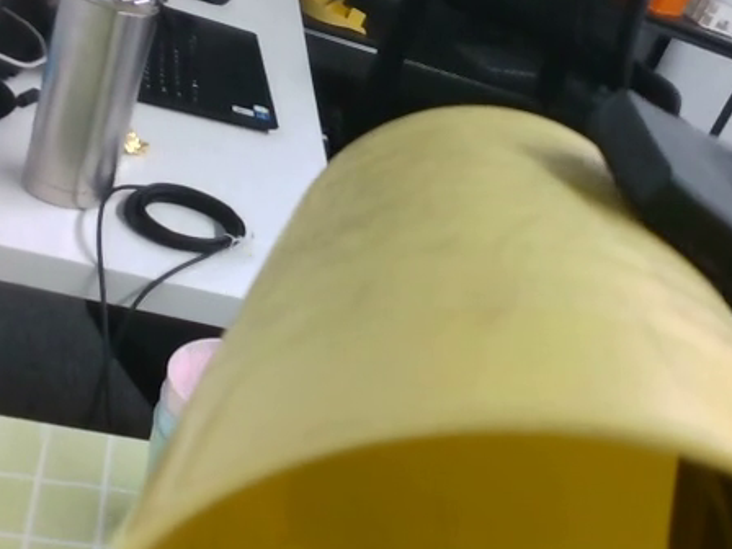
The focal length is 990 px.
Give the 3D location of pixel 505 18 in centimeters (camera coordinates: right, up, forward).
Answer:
(19.5, 35.8, 137.6)

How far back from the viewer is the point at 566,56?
54.81 inches

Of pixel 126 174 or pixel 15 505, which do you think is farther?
pixel 126 174

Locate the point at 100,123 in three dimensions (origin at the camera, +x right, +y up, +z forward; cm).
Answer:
(-22.1, 12.6, 83.2)

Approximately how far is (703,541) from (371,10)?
2.232m

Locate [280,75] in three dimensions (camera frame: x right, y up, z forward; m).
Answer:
(-0.114, 0.264, 1.315)

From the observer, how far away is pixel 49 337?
6.092 ft

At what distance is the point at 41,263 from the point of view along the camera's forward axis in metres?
0.805

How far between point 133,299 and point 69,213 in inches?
3.98

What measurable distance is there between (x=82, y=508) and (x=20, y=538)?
0.043 metres

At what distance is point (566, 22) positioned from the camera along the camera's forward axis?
1.370m

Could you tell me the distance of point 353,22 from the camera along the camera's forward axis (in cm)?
210.8

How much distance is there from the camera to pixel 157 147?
1.020 m

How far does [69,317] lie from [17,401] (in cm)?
26.9

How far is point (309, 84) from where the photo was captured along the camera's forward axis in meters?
1.326

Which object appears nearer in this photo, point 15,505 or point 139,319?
point 15,505

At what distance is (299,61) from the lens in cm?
139.1

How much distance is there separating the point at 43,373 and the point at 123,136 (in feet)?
3.316

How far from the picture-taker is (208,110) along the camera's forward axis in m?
1.118

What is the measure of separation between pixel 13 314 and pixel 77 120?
1.152 m
